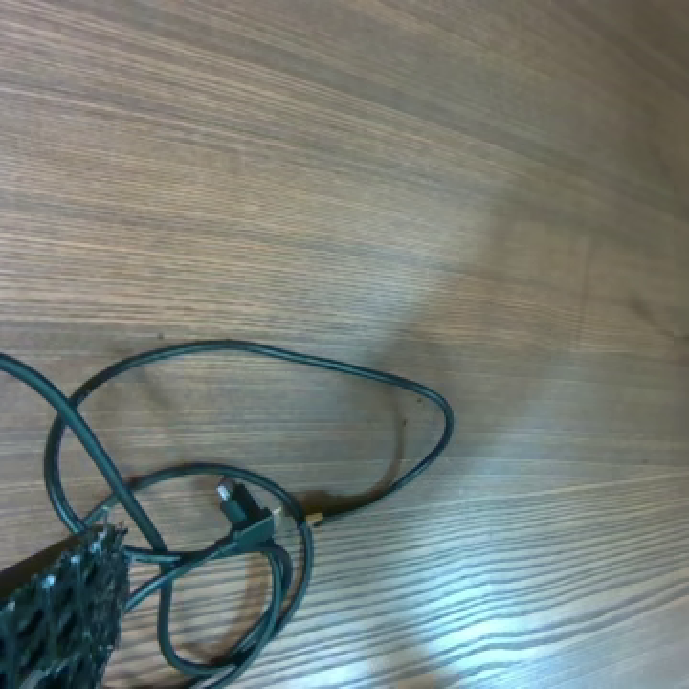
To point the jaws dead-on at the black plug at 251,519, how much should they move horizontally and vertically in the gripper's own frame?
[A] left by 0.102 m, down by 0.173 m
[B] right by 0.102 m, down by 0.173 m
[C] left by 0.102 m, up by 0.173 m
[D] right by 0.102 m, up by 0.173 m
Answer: A
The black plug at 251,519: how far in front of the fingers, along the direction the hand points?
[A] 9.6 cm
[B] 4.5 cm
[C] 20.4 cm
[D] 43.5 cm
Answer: C
